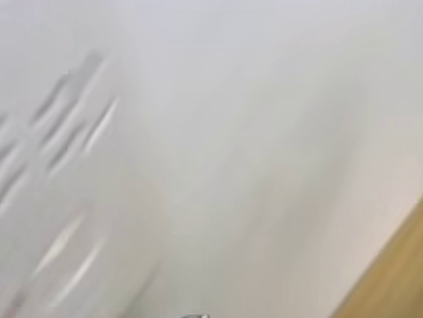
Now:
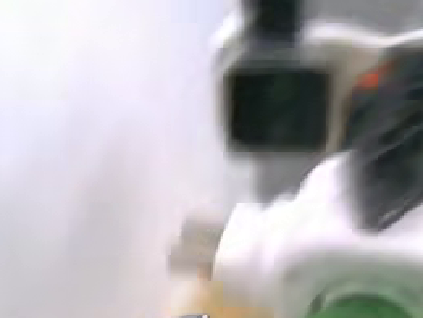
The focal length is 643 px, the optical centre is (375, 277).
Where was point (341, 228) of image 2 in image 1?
moved
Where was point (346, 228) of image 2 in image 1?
moved
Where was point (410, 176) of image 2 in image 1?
moved
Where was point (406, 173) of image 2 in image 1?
moved
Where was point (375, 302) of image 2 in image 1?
moved
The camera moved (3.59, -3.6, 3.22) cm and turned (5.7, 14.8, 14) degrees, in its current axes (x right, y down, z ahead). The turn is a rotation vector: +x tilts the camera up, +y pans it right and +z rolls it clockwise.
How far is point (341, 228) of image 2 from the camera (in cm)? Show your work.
Match in image 1: it moved, so can't triangulate
Depth by eye ≈ 14.2 cm
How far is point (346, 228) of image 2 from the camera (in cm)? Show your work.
Match in image 1: it moved, so can't triangulate
Depth by eye ≈ 14.2 cm
